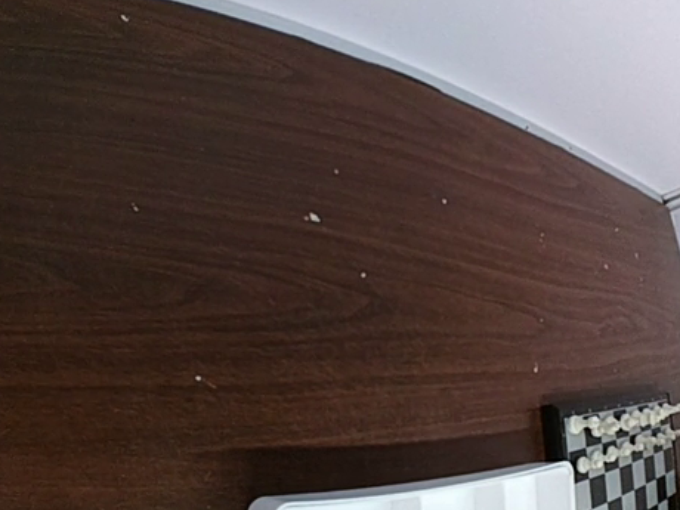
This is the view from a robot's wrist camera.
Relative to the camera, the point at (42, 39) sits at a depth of twenty-nine centimetres.
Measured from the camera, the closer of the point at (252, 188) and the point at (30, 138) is the point at (30, 138).
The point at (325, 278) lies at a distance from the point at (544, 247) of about twenty-eight centimetres.
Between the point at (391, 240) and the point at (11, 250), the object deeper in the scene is the point at (391, 240).
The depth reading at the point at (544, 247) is fifty centimetres.
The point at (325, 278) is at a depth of thirty-five centimetres.
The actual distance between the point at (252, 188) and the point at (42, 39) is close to nineteen centimetres.
